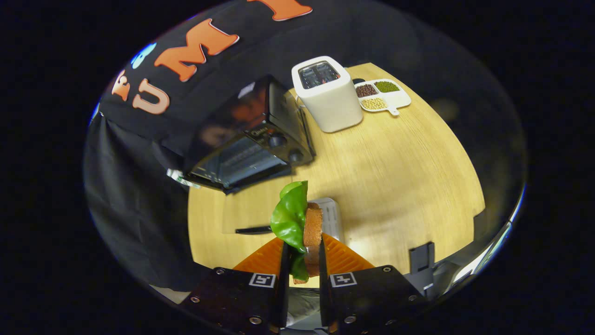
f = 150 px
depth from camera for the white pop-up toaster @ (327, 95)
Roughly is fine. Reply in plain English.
Maybe 242 mm.
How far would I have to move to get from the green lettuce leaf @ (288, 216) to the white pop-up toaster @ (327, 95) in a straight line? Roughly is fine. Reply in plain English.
Roughly 245 mm.
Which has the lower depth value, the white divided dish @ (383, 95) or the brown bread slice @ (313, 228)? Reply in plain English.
That would be the brown bread slice.
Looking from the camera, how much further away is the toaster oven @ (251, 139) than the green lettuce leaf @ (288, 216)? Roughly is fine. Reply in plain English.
Something like 123 mm.
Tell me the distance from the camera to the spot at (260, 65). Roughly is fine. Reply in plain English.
Roughly 447 mm from the viewpoint.
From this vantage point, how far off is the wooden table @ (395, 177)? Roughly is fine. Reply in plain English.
The camera is 271 mm from the wooden table @ (395, 177).
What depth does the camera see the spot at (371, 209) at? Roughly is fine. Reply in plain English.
Looks like 277 mm.
